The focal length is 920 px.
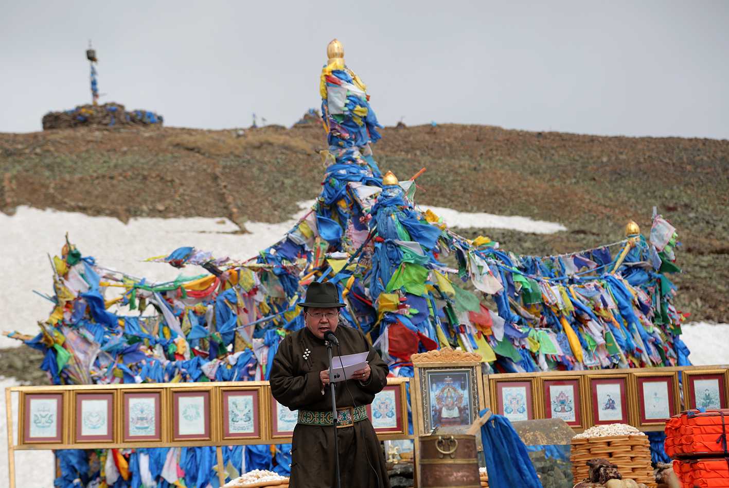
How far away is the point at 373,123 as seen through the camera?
1223 centimetres

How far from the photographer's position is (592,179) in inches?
1823

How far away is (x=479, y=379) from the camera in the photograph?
7.96 metres

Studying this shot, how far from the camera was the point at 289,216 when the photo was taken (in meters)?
34.8

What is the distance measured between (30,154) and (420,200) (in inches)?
751

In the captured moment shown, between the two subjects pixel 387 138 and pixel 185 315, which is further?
pixel 387 138

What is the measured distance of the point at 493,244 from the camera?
12.4m

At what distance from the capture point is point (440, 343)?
10.4m

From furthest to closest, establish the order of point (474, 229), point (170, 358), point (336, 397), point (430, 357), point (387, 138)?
point (387, 138)
point (474, 229)
point (170, 358)
point (430, 357)
point (336, 397)

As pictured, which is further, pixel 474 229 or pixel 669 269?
pixel 474 229

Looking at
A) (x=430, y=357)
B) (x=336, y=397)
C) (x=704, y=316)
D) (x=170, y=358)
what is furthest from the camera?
(x=704, y=316)

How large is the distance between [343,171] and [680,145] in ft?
149

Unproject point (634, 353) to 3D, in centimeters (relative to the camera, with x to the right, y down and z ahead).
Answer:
(361, 146, 1228)

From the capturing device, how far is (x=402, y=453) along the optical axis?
30.1 ft

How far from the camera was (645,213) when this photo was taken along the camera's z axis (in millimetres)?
39625

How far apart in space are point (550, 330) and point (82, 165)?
34064mm

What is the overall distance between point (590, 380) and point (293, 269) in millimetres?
4782

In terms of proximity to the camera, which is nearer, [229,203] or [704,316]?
[704,316]

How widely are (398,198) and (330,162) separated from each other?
5.93ft

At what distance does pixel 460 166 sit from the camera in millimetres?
46531

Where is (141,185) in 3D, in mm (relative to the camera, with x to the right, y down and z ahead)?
(-9157, -2400, 37781)

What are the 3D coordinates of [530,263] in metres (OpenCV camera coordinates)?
(2.42, 0.29, 13.45)

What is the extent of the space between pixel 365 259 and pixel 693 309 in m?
15.9
